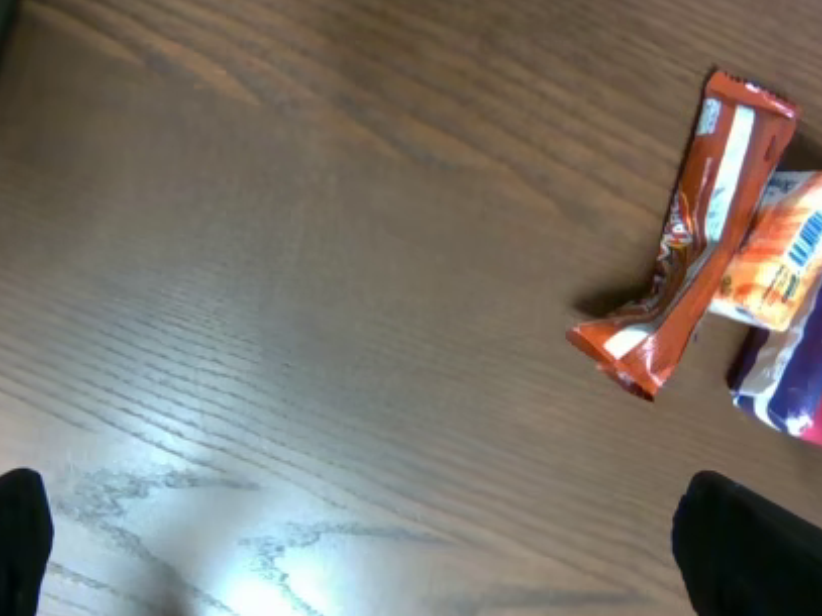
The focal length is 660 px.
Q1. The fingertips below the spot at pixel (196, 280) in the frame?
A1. yes

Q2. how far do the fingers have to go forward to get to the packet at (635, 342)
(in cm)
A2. 19.8 centimeters

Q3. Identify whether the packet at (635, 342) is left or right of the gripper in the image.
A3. right

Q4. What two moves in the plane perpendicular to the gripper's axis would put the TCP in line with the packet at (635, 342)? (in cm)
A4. 13.2 centimeters to the right and 9.5 centimeters down

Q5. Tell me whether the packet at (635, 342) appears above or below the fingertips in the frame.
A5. above

